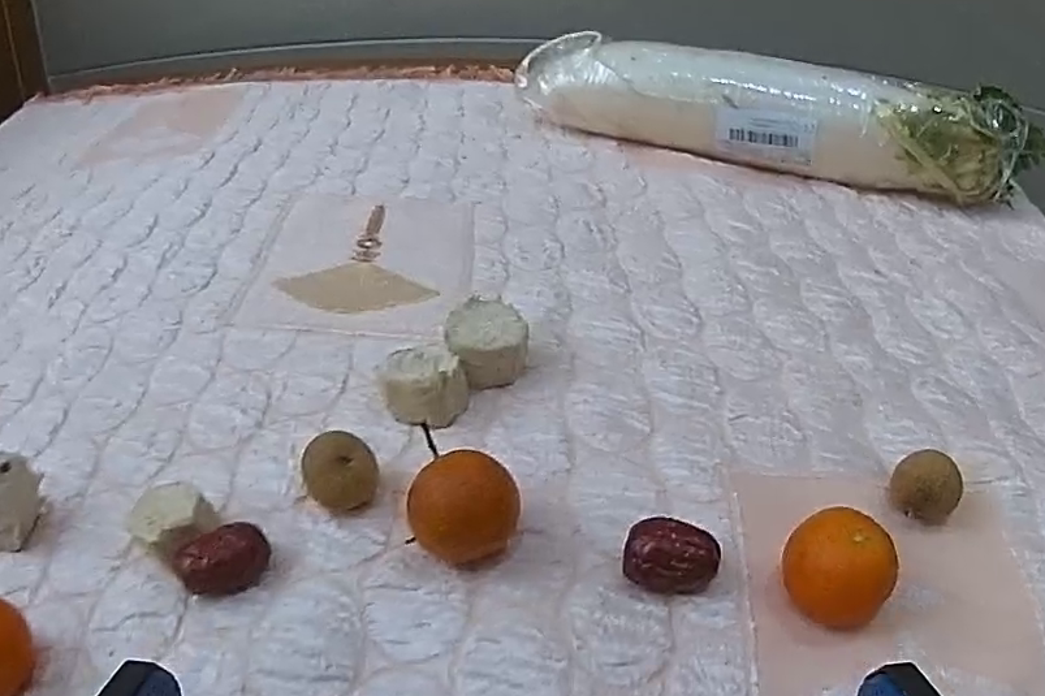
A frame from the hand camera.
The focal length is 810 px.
Pick the pale rough chunk at 423,385 as your reference: is the orange at 836,556 to the left or to the right in the frame?
=> right
Which direction in the image, down or up, should the orange at 836,556 be moved toward the pale rough chunk at 423,385?
=> up
Can you confirm whether the pale rough chunk at 423,385 is narrower than 0.01 m? Write 1 for yes and 0 for no.
=> 0
